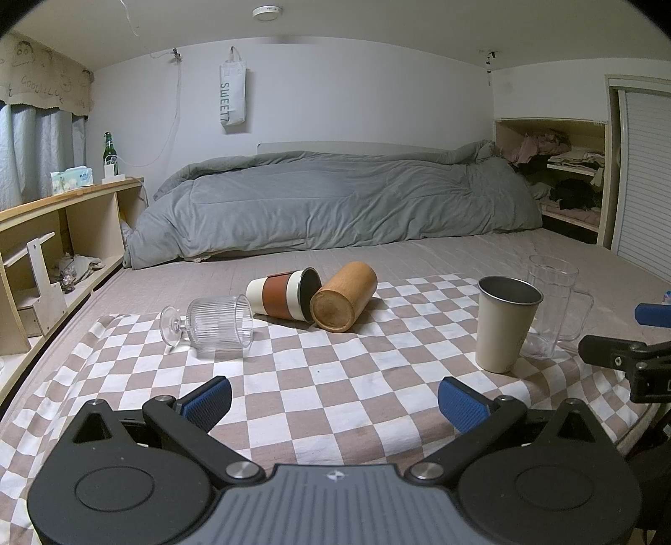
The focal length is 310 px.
<question>Who is nearer to the camera, the cream metal cup @ (505,329) or the wooden cup @ (342,295)?</question>
<answer>cream metal cup</answer>
<question>Who is nearer to the camera, the cream-and-brown cup @ (283,293) or the spot at pixel (452,430)?</question>
<answer>spot at pixel (452,430)</answer>
<question>Who is nearer to the camera, the spot at pixel (207,231) or the checkered cloth @ (336,377)?</question>
<answer>checkered cloth @ (336,377)</answer>
